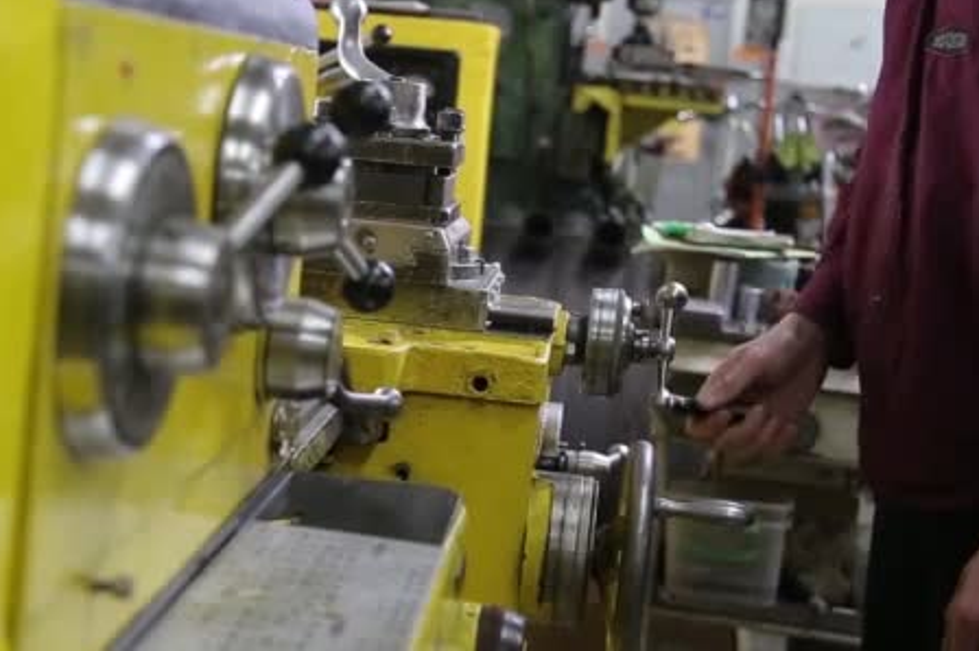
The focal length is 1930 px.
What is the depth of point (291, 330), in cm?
125.9
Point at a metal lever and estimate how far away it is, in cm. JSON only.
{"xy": [667, 324], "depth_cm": 171.4}
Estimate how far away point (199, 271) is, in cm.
108.3
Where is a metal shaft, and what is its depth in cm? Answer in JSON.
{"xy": [706, 512], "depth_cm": 159.7}
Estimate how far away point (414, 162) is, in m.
1.692
